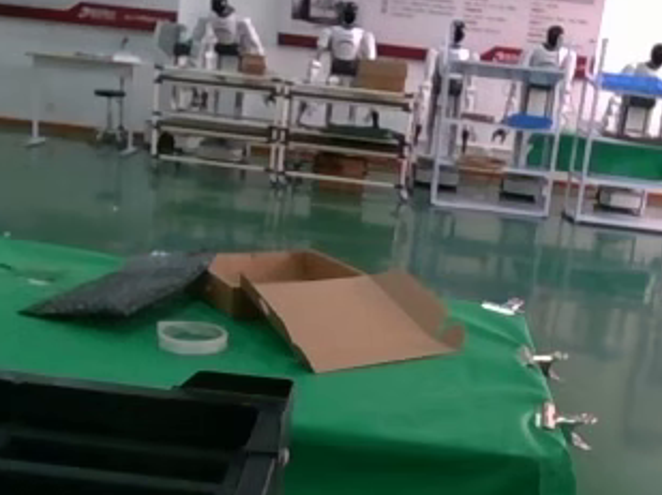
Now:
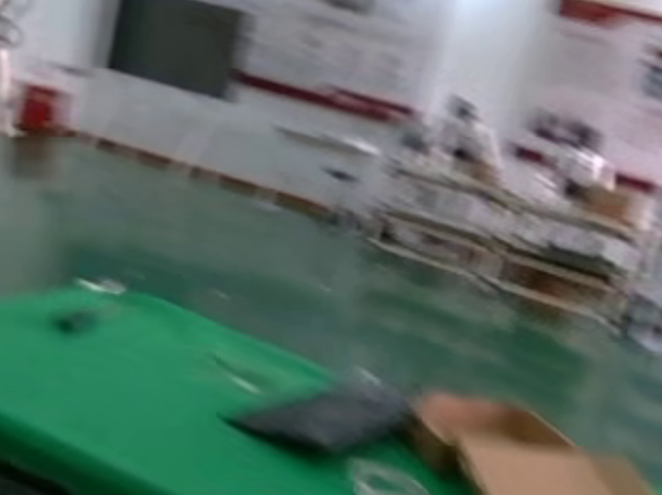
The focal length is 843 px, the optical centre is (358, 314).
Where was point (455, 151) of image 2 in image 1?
[215, 46]
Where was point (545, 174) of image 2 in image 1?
[309, 55]
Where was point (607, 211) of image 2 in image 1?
[375, 81]
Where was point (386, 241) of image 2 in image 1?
[167, 151]
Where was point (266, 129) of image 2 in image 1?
[14, 58]
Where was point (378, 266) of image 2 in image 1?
[165, 179]
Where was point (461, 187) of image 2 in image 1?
[230, 82]
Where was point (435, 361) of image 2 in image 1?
hidden
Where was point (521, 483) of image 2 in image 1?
[310, 306]
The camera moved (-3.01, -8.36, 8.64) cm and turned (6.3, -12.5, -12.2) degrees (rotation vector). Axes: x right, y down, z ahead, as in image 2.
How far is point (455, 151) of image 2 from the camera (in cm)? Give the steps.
Same point in image 1: (215, 46)
Lens distortion: small
Corrected for the turn = (215, 46) rotated by (-6.3, 12.5, 12.2) degrees = (449, 142)
Disparity in y = 142 - 151 = -9 px, too small to triangulate
Estimated depth ≈ 698.0 cm
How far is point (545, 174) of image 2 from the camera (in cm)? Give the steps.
Same point in image 1: (309, 55)
Lens distortion: small
Corrected for the turn = (309, 55) rotated by (-6.3, 12.5, 12.2) degrees = (538, 165)
Disparity in y = 165 - 174 = -9 px, too small to triangulate
Estimated depth ≈ 702.2 cm
